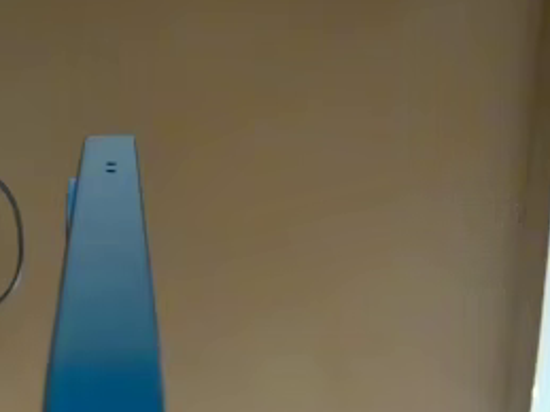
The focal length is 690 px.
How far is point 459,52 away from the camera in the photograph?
942 millimetres

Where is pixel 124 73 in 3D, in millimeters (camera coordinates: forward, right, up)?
(884, -195, 171)

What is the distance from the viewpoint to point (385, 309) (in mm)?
977

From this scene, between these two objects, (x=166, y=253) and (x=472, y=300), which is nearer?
(x=166, y=253)

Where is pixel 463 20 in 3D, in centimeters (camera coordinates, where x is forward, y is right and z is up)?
(93.7, 22.1, 22.4)

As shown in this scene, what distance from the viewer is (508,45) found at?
37.39 inches

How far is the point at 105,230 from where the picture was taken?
9.4 cm

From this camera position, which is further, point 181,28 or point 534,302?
point 534,302

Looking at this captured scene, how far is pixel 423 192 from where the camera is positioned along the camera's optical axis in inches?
37.80

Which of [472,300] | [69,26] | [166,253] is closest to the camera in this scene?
[69,26]

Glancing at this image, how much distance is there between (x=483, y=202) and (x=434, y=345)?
0.655 ft

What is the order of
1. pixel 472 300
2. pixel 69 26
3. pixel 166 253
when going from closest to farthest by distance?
pixel 69 26
pixel 166 253
pixel 472 300

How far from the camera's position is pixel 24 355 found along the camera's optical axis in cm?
92.7

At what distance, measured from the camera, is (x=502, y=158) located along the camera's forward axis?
38.13 inches

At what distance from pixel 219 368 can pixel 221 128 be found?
330 millimetres

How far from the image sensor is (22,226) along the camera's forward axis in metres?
0.896

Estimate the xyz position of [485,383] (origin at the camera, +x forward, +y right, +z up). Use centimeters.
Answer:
(101.2, 28.1, -24.6)

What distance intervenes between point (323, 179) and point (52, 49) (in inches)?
15.33

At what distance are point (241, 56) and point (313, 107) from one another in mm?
112

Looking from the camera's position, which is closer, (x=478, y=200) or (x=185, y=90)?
(x=185, y=90)

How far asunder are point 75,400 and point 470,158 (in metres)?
0.939

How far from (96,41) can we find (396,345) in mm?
570

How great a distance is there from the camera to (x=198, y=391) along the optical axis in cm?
96.3
